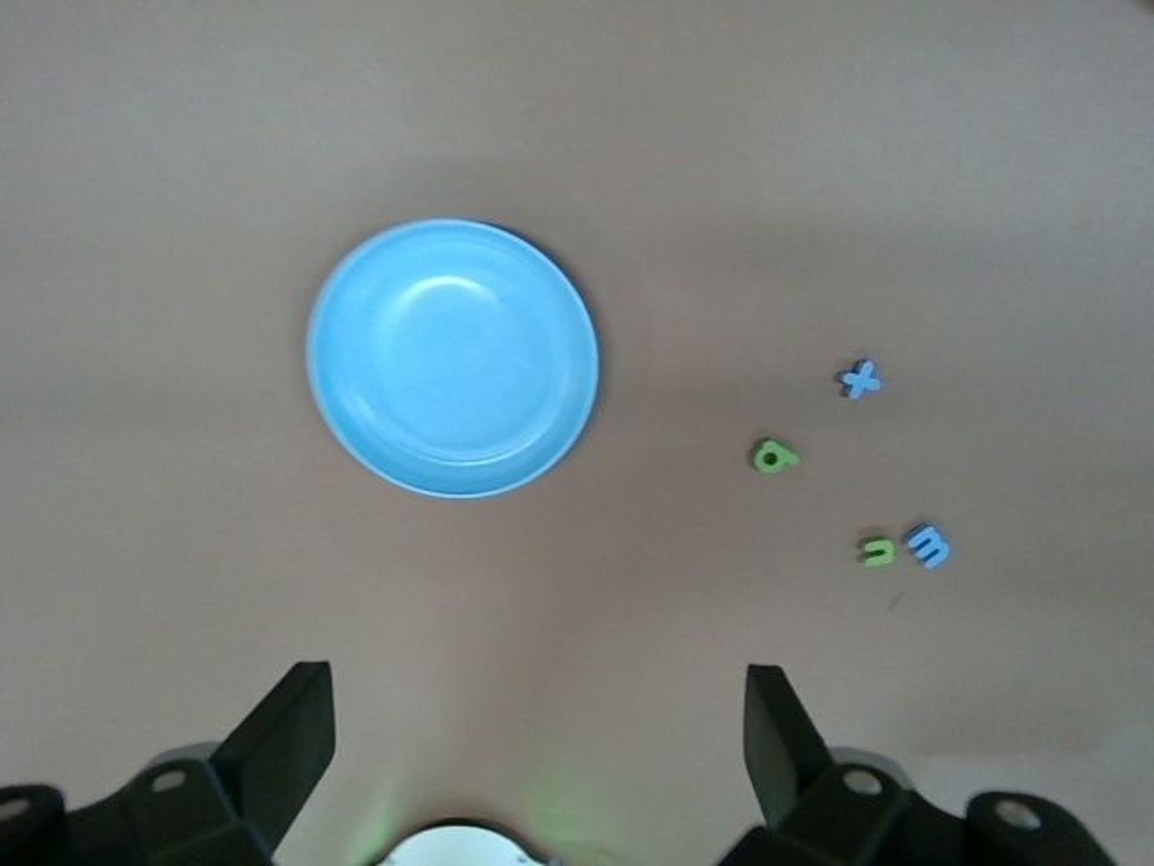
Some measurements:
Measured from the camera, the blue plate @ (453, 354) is 50.6 cm away.
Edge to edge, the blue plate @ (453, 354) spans 20.1 cm.
